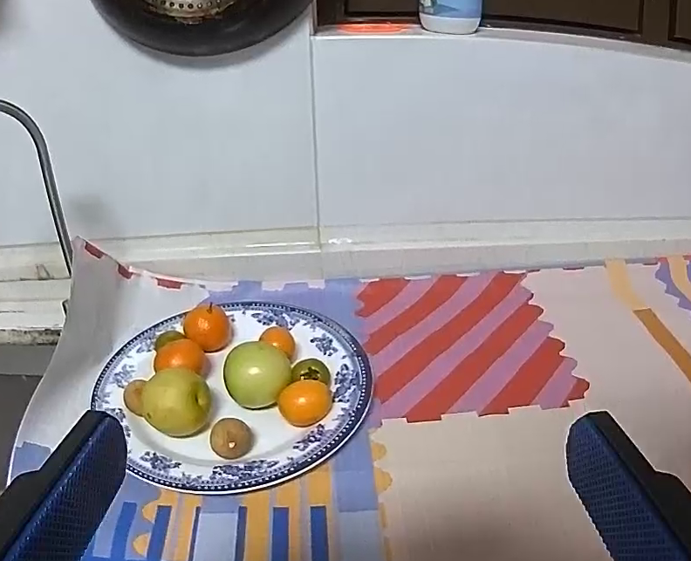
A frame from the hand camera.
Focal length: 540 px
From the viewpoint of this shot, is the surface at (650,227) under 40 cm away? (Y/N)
N
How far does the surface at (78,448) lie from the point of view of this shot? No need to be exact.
Approximately 9 cm.
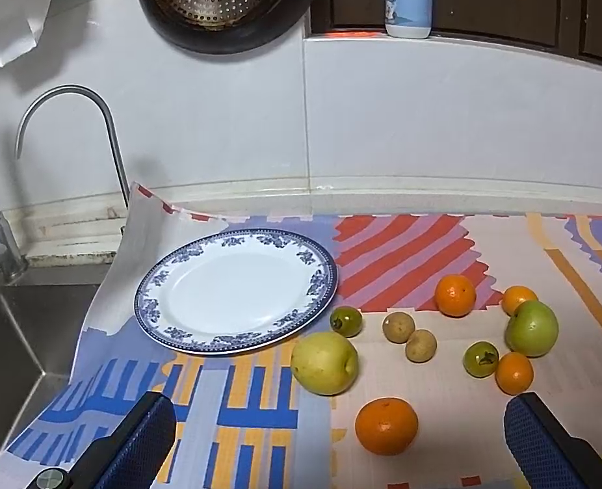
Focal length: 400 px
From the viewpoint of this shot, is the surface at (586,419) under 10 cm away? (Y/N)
N
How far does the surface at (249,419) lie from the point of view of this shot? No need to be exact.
Approximately 28 cm.
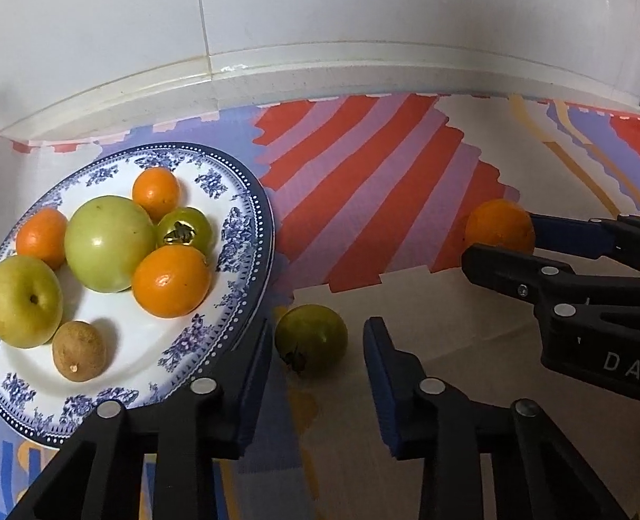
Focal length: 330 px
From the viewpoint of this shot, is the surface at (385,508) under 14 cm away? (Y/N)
Y
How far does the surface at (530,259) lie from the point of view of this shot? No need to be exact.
Approximately 11 cm.
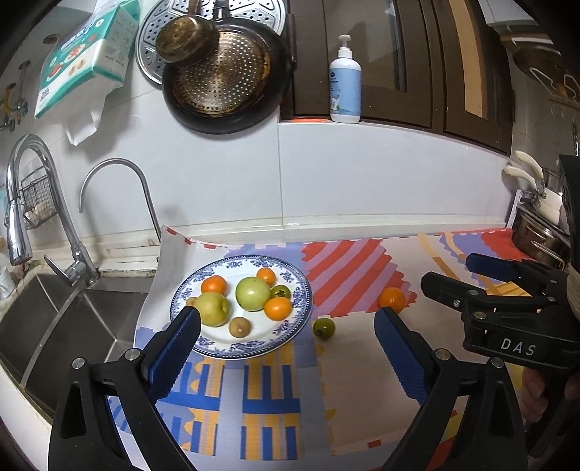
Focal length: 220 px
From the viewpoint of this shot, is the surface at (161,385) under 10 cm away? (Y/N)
Y
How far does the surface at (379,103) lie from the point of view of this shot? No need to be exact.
Approximately 39 cm.
